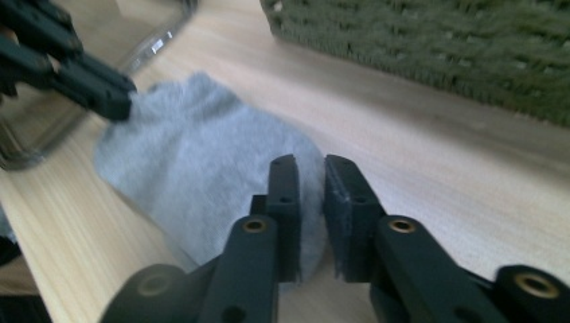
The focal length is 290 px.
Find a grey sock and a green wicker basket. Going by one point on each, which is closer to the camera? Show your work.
Grey sock: pixel (184, 158), depth: about 15.5 cm
Green wicker basket: pixel (483, 49), depth: about 11.1 cm
Compare the depths: 11.1 < 15.5
Answer: green wicker basket
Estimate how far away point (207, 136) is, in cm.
15.8
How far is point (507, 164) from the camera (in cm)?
11.4
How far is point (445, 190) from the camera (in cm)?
11.7
